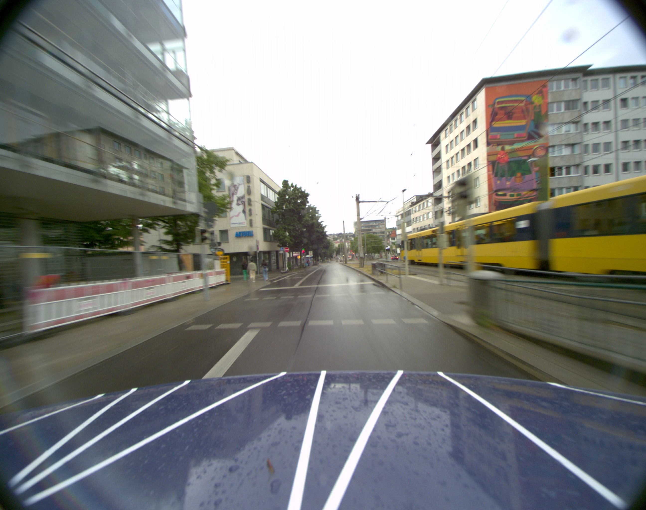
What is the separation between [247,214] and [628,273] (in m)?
28.0

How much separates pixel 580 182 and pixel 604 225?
103 feet

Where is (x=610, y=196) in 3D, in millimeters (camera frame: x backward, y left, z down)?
(-7233, -9132, -1932)

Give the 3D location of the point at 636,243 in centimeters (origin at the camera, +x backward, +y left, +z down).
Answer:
(-662, -912, -42)

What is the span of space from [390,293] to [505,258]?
275 inches

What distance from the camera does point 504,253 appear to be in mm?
11626

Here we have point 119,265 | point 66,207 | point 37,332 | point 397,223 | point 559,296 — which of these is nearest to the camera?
point 37,332

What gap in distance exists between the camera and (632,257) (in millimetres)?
6728

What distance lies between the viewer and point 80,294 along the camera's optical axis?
5.73 metres

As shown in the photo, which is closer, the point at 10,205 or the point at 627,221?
the point at 627,221

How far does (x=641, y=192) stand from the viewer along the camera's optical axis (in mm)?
6525

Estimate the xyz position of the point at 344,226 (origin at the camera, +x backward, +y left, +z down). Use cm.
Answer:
(-5147, -461, -699)

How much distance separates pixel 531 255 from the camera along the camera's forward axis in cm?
1014

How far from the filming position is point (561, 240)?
8.76 metres

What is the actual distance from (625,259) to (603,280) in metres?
0.93

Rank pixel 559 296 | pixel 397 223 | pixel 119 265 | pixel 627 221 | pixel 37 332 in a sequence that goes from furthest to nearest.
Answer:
pixel 397 223
pixel 119 265
pixel 627 221
pixel 559 296
pixel 37 332

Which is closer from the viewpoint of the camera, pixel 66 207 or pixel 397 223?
pixel 66 207

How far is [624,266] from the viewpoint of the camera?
22.7ft

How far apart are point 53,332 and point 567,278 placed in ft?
51.9

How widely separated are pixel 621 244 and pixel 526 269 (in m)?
3.52

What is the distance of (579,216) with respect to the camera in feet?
26.7

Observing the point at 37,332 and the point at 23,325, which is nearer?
the point at 37,332

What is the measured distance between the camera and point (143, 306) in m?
7.78
